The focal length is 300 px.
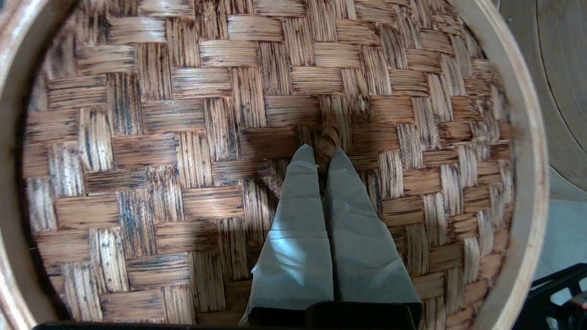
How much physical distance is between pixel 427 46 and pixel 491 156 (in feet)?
0.241

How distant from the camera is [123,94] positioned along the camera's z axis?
0.125 m

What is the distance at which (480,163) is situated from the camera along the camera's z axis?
6.57 inches

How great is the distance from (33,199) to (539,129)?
249 mm

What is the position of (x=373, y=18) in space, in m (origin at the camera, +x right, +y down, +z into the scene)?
(0.041, -0.078, 0.155)

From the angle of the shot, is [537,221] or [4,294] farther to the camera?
[537,221]

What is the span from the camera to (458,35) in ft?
0.565

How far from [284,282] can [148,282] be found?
8.0cm

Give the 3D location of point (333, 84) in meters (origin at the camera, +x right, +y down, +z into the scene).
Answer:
(0.019, -0.041, 0.143)

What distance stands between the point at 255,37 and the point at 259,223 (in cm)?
8.5

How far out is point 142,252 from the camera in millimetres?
124

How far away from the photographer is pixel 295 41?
5.58 inches

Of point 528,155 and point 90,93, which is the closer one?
point 90,93

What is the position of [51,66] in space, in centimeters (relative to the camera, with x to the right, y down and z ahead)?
(-10.2, -4.3, 12.3)

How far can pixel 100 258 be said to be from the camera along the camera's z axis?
0.122 m

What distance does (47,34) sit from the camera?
122 millimetres

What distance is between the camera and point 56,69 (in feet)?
0.404

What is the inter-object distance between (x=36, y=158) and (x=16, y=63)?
3.7 centimetres

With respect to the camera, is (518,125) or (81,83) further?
(518,125)

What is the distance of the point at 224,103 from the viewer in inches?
5.15
